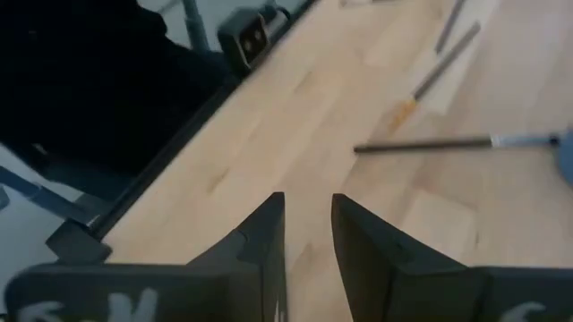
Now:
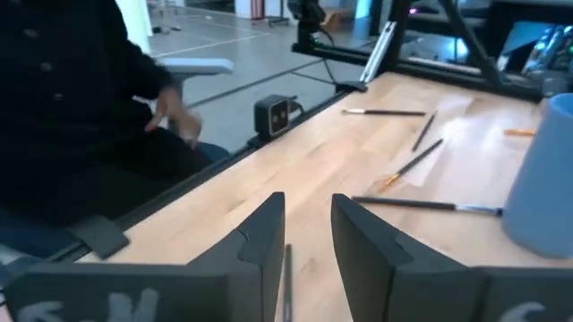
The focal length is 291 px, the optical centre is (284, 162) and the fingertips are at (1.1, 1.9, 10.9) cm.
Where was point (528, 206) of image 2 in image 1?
out of view
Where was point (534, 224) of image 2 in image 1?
out of view
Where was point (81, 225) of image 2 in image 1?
[54, 240]
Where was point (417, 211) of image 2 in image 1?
[439, 155]
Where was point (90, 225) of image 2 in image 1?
[62, 239]
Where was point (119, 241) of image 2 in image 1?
[100, 251]
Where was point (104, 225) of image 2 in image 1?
[78, 237]
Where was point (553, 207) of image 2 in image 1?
out of view
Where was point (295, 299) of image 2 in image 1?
[290, 290]
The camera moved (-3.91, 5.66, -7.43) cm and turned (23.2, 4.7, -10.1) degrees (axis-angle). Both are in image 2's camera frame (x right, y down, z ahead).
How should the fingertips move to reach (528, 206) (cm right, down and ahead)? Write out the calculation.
Same point in image 1: out of view, so can't triangulate
Depth: about 24.2 cm
Right of the camera: about 20.6 cm
Down from the camera: about 3.7 cm
From the fingertips = (right, down, depth) - fingertips = (20.6, 3.7, 24.2) - (1.1, 1.9, 10.9) = (19.5, 1.8, 13.3) cm
Is that point where the fingertips would close? no
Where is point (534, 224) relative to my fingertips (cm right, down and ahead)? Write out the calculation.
Same point in image 1: out of view, so can't triangulate
Depth: about 24.2 cm
Right of the camera: about 21.1 cm
Down from the camera: about 5.2 cm
From the fingertips = (right, down, depth) - fingertips = (21.1, 5.2, 24.2) - (1.1, 1.9, 10.9) = (20.0, 3.3, 13.3) cm
Is that point where the fingertips would close? no
